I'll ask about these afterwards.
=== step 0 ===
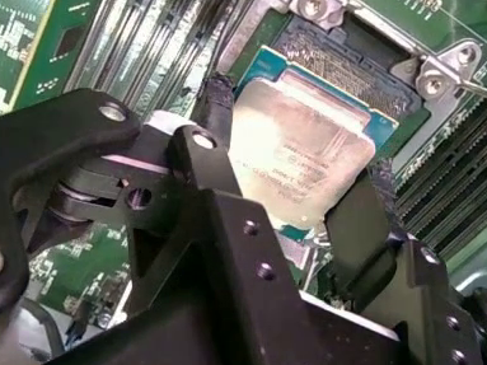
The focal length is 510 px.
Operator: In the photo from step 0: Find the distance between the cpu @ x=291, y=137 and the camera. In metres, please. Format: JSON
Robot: {"estimate_m": 0.141}
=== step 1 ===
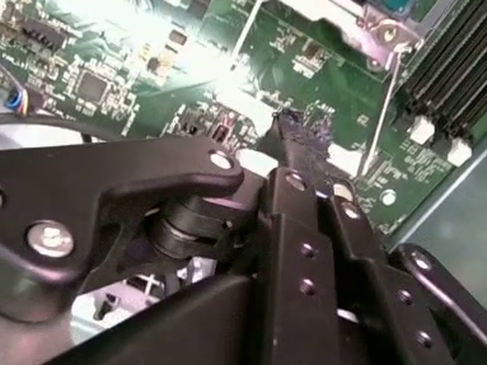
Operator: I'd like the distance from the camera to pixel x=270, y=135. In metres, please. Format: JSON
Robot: {"estimate_m": 0.159}
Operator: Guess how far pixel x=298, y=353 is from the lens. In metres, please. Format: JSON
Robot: {"estimate_m": 0.067}
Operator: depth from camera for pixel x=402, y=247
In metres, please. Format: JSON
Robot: {"estimate_m": 0.123}
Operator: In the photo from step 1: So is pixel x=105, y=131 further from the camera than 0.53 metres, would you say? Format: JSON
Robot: {"estimate": false}
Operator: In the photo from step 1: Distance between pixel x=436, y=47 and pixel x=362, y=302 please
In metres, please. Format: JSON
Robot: {"estimate_m": 0.145}
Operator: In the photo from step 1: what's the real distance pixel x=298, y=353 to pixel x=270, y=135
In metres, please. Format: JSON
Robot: {"estimate_m": 0.099}
